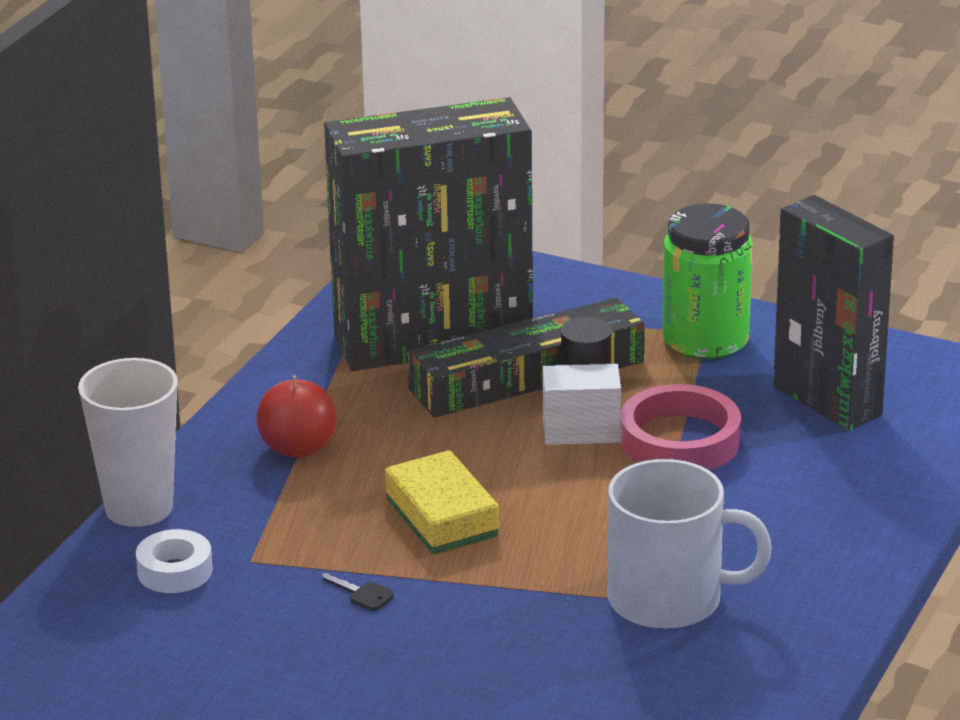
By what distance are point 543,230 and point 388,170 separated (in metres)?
1.509

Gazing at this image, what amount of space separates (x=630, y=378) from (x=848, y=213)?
0.242 meters

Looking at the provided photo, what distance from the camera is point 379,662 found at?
2189 mm

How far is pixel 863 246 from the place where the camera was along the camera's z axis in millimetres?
2360

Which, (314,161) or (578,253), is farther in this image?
(314,161)

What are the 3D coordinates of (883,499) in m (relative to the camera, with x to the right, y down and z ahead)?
(0.316, 0.109, 2.359)

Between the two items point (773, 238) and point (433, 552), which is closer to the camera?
point (433, 552)

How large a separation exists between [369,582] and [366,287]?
1.056 ft

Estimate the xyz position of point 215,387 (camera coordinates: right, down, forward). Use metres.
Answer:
(-0.364, 0.038, 4.149)

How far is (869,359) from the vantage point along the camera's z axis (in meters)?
2.421

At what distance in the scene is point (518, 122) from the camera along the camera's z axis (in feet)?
8.116

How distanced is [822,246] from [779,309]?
0.090 meters

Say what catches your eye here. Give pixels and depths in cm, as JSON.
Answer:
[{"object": "block", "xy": [581, 404], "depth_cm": 241.4}]

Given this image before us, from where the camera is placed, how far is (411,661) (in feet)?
7.183

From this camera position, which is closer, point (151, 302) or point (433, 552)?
point (433, 552)

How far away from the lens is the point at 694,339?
8.291 feet

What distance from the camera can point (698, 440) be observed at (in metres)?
2.390

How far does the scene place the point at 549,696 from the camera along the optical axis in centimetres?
215.1
